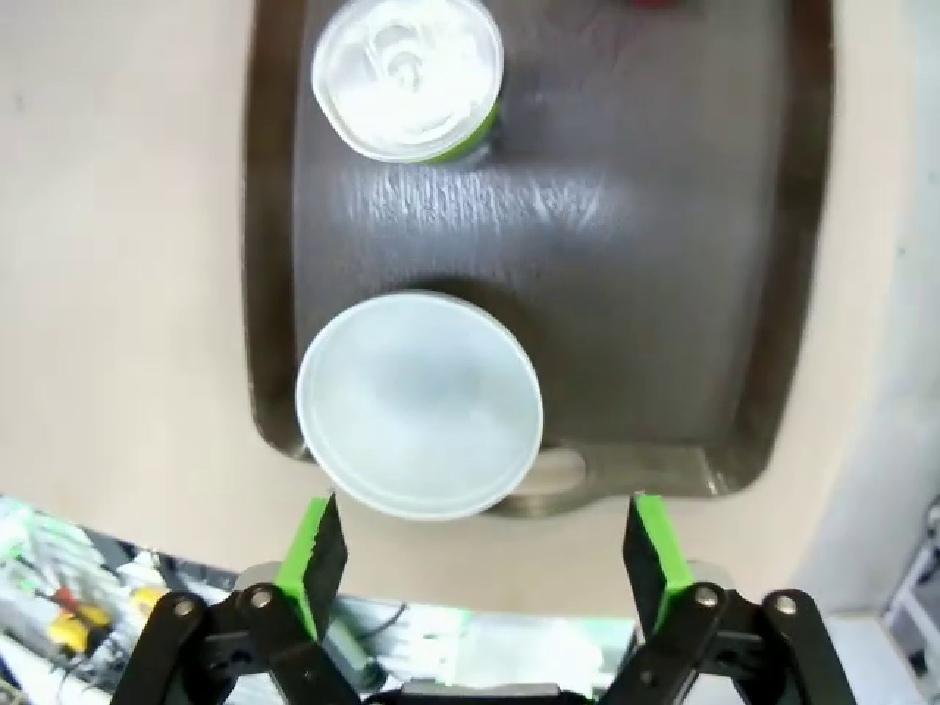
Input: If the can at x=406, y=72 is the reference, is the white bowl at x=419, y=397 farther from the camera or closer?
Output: farther
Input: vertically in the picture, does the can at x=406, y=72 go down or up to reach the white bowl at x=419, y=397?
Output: down
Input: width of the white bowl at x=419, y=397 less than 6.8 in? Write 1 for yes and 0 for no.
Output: 1
